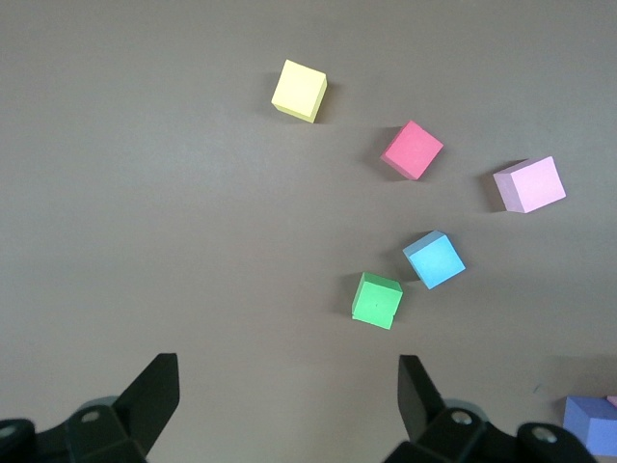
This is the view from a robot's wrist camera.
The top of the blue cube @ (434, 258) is 60 mm above the table.
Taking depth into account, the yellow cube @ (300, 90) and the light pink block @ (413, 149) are 181 mm apart.
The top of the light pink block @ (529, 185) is 60 mm above the table.
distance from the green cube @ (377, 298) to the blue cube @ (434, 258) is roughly 102 mm
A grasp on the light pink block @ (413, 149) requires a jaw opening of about 62 mm.
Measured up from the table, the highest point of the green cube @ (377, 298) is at 62 mm.
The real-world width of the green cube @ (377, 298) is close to 66 mm.
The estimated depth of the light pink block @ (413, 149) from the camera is 527 mm.
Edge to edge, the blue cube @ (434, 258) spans 64 mm.
